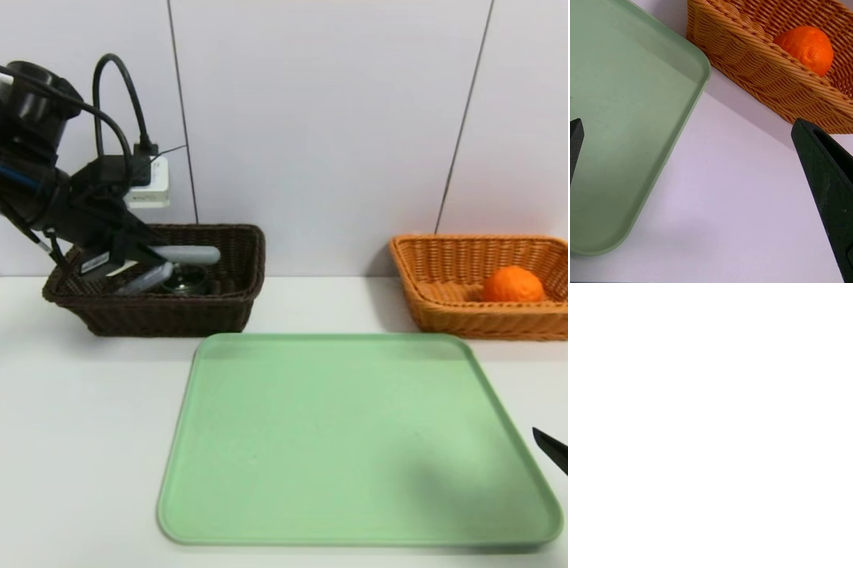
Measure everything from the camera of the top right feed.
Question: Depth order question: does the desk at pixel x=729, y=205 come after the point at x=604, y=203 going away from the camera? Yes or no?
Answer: Yes

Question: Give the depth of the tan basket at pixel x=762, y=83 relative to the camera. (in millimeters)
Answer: 346 millimeters

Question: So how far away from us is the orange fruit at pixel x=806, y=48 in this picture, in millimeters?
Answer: 333 millimeters

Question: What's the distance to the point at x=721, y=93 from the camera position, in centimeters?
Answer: 35 centimeters

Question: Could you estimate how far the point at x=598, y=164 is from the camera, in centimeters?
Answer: 23 centimeters

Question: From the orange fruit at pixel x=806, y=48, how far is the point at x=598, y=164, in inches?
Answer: 10 inches

